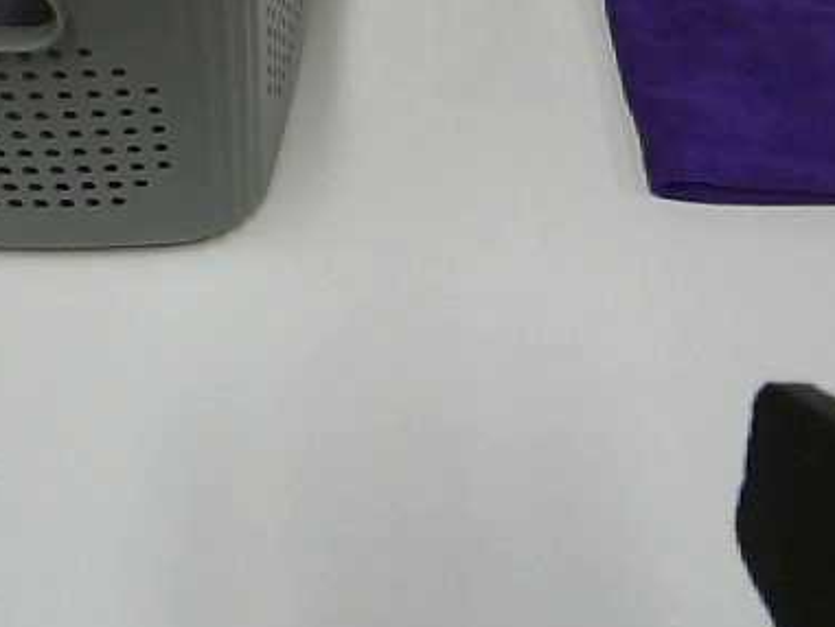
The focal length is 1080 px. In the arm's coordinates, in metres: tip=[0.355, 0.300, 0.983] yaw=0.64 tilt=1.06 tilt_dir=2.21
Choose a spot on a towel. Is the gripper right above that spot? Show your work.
Towel: pixel (796, 75)
Where the gripper would land: below the picture
Error right in the picture ≈ 0.222 m
Error up in the picture ≈ 0.287 m
Picture right, in the arm's axes = (cos(yaw), sin(yaw)) = (cos(0.64), sin(0.64)) = (0.802, 0.597)
Picture up, in the arm's axes = (-sin(yaw), cos(yaw)) = (-0.597, 0.802)
Move = error right × picture right + error up × picture up = 0.222 × (0.802, 0.597) + 0.287 × (-0.597, 0.802) = (0.007, 0.363) m
New position = tip + move = (0.355, 0.300) + (0.007, 0.363) = (0.362, 0.663) m
Length of the move = √(0.007² + 0.363²) = 0.363 m
Lined up (within 0.02 m)? 0.363 ≥ 0.02, so no
